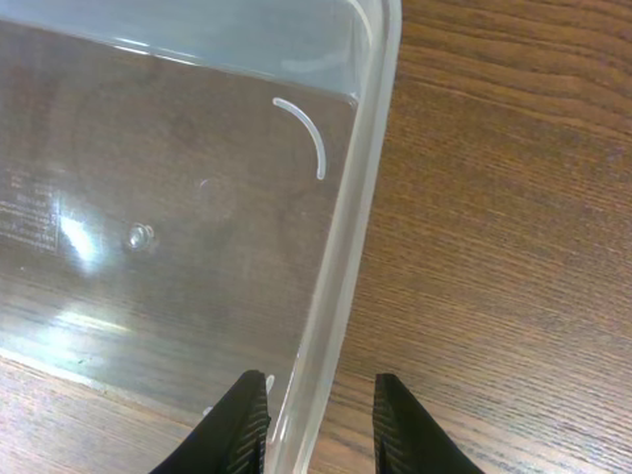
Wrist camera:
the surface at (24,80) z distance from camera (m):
0.197
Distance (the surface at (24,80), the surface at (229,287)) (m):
0.137
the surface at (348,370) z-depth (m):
0.189
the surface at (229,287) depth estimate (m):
0.193
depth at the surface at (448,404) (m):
0.184
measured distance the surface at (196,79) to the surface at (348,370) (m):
0.144
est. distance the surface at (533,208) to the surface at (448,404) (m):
0.090
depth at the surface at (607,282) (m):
0.170
